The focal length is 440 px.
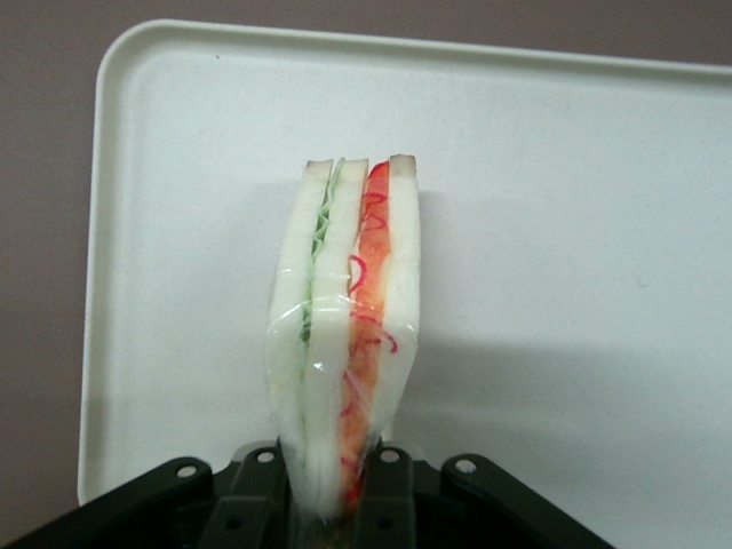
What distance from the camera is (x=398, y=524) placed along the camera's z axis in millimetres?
86

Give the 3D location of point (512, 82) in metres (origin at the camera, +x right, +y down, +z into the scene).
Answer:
(0.072, -0.099, 0.220)

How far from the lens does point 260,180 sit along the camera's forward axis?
22.2 centimetres

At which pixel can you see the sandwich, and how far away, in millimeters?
[343,332], 125 millimeters

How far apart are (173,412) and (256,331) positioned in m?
0.06

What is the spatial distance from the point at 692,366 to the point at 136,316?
287mm

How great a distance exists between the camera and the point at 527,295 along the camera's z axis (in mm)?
225

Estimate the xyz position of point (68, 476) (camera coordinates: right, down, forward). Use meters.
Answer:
(-0.159, 0.103, 0.232)

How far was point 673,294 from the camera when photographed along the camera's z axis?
0.23m

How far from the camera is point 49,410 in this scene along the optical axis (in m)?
0.23

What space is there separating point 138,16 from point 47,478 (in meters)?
0.24

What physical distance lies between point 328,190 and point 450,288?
87mm

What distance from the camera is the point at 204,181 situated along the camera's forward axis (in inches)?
8.75

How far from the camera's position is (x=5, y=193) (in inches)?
8.87

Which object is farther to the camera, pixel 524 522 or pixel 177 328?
pixel 177 328

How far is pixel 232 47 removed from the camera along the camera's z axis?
21.9 centimetres

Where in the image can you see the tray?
(571, 229)

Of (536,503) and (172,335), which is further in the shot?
(172,335)

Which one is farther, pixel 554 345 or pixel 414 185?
pixel 554 345
